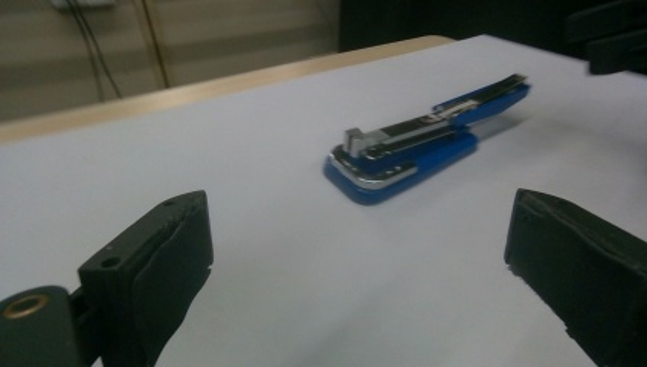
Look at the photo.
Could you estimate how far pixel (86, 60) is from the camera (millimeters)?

1106 mm

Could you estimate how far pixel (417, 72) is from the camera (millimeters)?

420 mm

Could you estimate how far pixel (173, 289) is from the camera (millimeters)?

73 mm

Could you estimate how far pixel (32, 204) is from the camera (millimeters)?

218 mm

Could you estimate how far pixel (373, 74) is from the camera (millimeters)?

414 mm

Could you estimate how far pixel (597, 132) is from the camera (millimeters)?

313 mm

